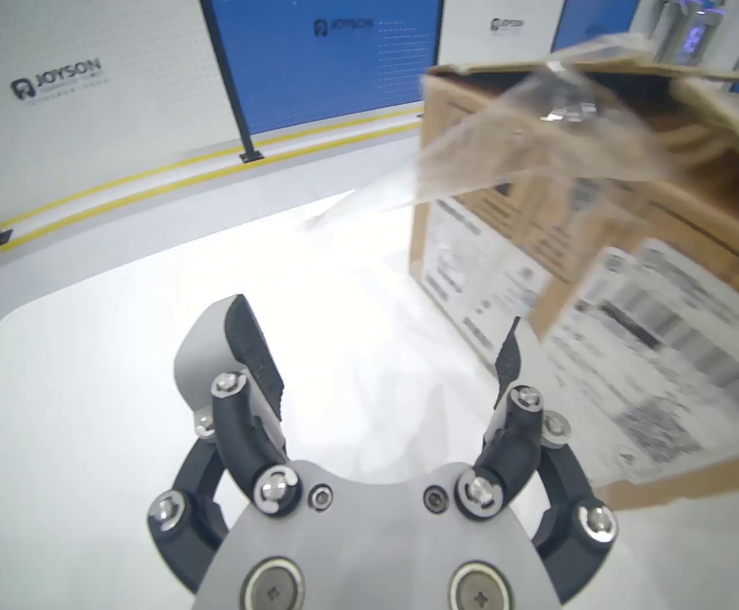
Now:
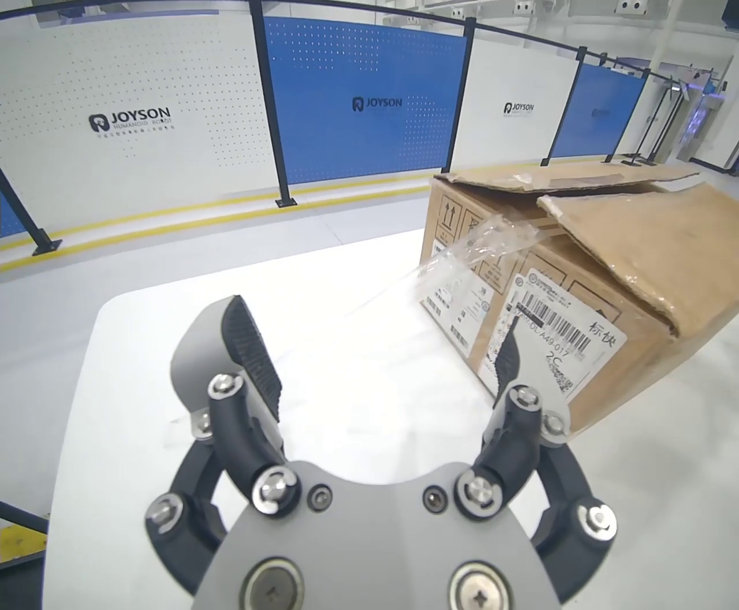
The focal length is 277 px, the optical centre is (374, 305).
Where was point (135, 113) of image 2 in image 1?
[61, 71]
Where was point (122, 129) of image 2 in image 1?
[49, 92]
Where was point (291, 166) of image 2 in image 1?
[250, 112]
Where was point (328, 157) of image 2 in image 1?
[294, 97]
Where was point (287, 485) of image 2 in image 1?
on the gripper
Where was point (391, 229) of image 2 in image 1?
[374, 177]
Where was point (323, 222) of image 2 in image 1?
[297, 176]
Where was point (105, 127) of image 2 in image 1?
[31, 93]
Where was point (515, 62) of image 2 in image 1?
out of view
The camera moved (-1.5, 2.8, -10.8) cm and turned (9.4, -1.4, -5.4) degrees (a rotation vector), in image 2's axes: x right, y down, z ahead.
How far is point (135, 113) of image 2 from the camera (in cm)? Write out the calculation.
Match in image 1: (61, 71)
Lens distortion: too large to triangulate
Estimated depth ≈ 136.9 cm
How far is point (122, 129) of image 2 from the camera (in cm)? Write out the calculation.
Match in image 1: (49, 92)
Lens distortion: too large to triangulate
Estimated depth ≈ 138.4 cm
